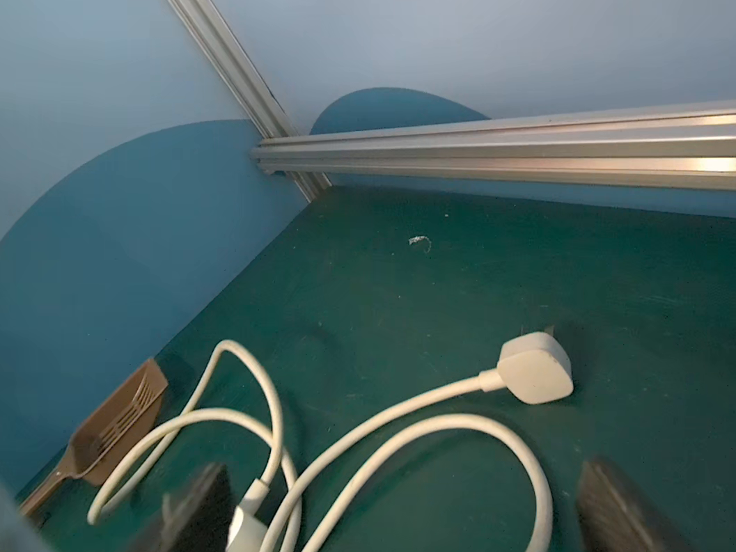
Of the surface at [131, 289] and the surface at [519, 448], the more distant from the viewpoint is the surface at [131, 289].
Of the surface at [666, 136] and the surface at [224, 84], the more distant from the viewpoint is the surface at [224, 84].
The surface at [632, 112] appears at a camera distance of 25.2cm.
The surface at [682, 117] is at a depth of 22.9cm.
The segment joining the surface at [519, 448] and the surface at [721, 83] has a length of 22.1cm.
